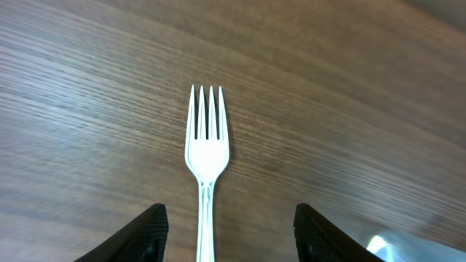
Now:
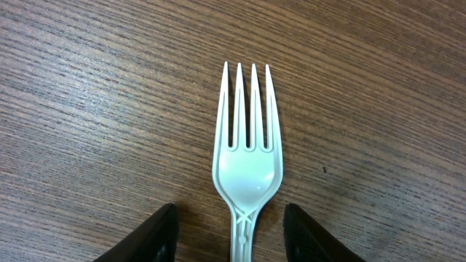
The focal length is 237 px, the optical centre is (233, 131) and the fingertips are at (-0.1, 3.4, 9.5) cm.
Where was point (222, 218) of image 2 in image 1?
[192, 187]
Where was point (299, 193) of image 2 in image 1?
[243, 169]
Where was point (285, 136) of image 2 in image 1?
[233, 133]
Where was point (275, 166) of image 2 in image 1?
[226, 152]
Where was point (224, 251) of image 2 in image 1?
[194, 208]
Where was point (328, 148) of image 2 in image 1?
[262, 139]
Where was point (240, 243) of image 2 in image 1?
[205, 202]
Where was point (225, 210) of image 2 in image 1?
[194, 181]
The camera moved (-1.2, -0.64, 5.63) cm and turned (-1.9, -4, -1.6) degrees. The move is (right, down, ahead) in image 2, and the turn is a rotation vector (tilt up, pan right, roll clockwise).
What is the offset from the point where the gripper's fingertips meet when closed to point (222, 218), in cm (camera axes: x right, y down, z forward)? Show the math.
Match in image 1: (192, 187)
Lens distortion: small
Without the rotation = (192, 187) rotated by (1.9, 4, 1.6) degrees = (208, 177)
Disparity in y = 177 - 218 = -41 px
Pixels from centre = 177 - 131 = 46 px
Depth = (focal length · move down - pixels from centre · move ahead) / disparity = (237 · (-0.64) - 46 · 5.63) / (-41) = (-151.68 - 258.98) / (-41) = -410.66 / (-41) = 10.0 cm
Right of the camera = (x - centre x) · depth / focal length = (222 - 233) · 10.0 / 237 = -0.5 cm
Down from the camera = (y - centre y) · depth / focal length = (218 - 131) · 10.0 / 237 = 3.7 cm
From the fingertips = (right, down, depth) - fingertips = (-0.5, 3.7, 10.0) - (-0.1, 3.4, 9.5) = (-0.4, 0.3, 0.5) cm
Between the fingers? yes
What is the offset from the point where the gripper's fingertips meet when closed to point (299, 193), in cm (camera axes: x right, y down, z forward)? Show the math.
Match in image 1: (243, 169)
Lens distortion: small
Without the rotation = (243, 169) rotated by (1.9, 4, 1.6) degrees = (259, 162)
Disparity in x = 259 - 299 = -40 px
Pixels from centre = 259 - 233 = 26 px
Depth = (focal length · move right - pixels from centre · move ahead) / disparity = (237 · (-1.2) - 26 · 5.63) / (-40) = (-284.4 - 146.38) / (-40) = -430.78 / (-40) = 10.8 cm
Right of the camera = (x - centre x) · depth / focal length = (299 - 233) · 10.8 / 237 = 3.0 cm
Down from the camera = (y - centre y) · depth / focal length = (193 - 131) · 10.8 / 237 = 2.8 cm
From the fingertips = (right, down, depth) - fingertips = (3.0, 2.8, 10.8) - (-0.1, 3.4, 9.5) = (3.1, -0.6, 1.3) cm
Between the fingers? maybe
